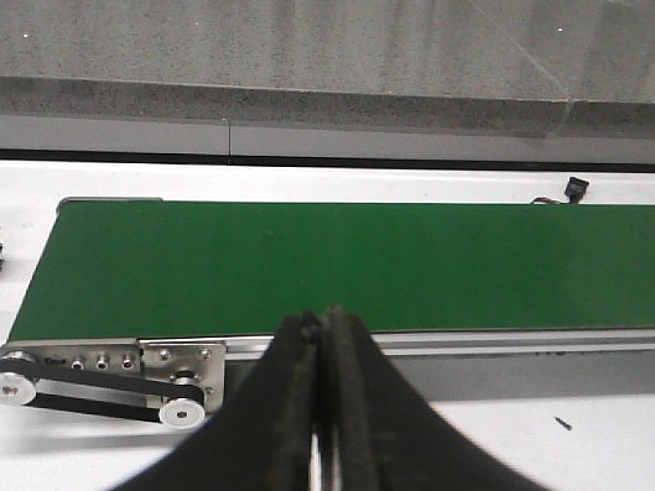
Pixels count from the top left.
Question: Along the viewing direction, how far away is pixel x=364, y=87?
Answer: About 64.4 cm.

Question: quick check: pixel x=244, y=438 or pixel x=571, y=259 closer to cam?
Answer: Pixel x=244, y=438.

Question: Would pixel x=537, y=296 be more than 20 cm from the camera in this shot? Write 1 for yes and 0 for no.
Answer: 1

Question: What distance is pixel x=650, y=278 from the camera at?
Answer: About 46.4 cm.

